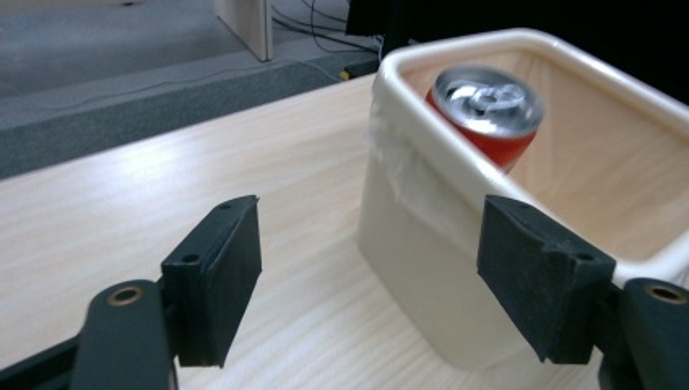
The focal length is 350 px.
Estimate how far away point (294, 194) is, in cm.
31.9
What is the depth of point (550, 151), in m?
0.271
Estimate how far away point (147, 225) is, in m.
0.280
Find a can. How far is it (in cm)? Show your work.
Position in the image: (491, 106)
Opposite edges: (449, 69), (530, 141)
Apparent size = √((530 - 449)² + (141 - 69)²) = 108 px
Real size ≈ 5.5 cm
Distance from the camera = focal length × real size / apparent size = 350 × 5.5 / 108 = 17.8 cm
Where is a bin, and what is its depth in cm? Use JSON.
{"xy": [598, 173], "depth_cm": 24.7}
